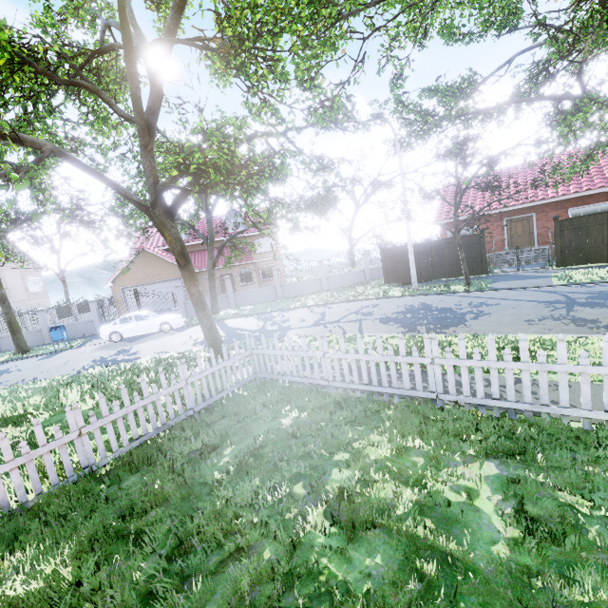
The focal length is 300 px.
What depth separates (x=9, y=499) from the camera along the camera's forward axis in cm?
392

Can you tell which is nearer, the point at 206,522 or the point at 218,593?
the point at 218,593

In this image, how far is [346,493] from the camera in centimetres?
328

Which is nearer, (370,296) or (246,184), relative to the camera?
(246,184)

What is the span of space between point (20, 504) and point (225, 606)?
3.30 m

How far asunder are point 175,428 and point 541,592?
5.02 m

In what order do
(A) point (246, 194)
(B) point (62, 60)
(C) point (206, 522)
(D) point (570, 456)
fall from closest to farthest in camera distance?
(C) point (206, 522), (D) point (570, 456), (A) point (246, 194), (B) point (62, 60)

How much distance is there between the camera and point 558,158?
21.8m

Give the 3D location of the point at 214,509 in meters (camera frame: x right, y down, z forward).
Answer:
(-0.97, 2.23, 3.30)

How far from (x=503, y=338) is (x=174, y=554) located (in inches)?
311

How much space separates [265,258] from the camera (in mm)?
33469

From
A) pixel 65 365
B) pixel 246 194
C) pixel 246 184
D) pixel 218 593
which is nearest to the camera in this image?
pixel 218 593

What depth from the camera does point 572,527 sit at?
8.20 ft

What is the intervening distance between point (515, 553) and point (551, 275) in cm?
1575

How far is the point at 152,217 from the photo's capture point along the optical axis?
27.0 feet

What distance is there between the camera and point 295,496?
3.34 m

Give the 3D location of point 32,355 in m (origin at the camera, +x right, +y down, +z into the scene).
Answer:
(-15.86, 3.03, 17.78)

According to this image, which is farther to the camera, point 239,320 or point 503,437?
point 239,320

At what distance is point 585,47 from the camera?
11188 millimetres

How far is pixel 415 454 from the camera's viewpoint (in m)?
3.75

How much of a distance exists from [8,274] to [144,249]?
13.8 m

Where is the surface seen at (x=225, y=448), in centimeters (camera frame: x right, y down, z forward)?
(-116, 214, 449)

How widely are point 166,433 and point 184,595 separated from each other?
2.99 m
